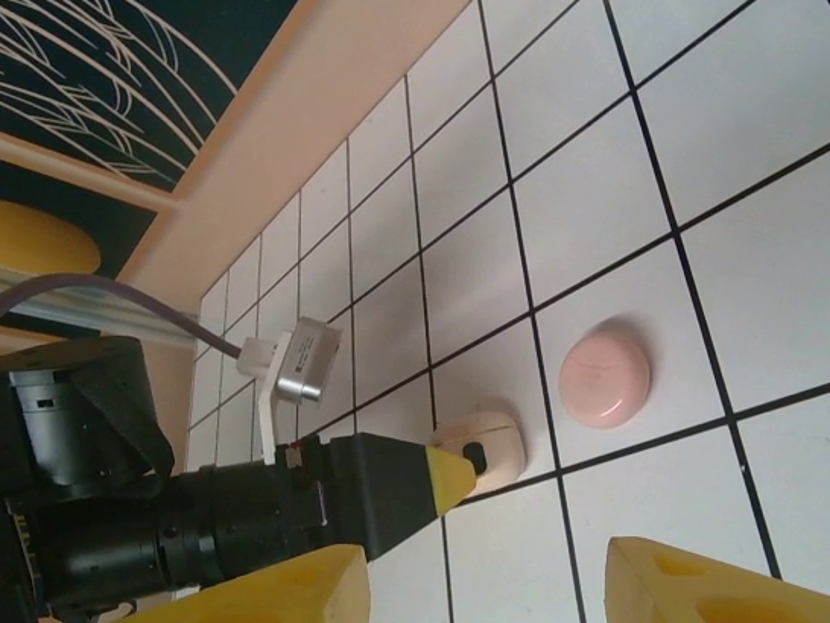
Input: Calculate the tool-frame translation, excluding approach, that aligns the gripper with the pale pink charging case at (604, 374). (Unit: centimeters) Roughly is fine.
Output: 6 centimeters to the right; 7 centimeters down
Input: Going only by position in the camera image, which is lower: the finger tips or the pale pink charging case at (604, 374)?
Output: the finger tips
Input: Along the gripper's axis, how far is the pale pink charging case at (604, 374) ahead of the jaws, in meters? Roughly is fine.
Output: 0.19 meters
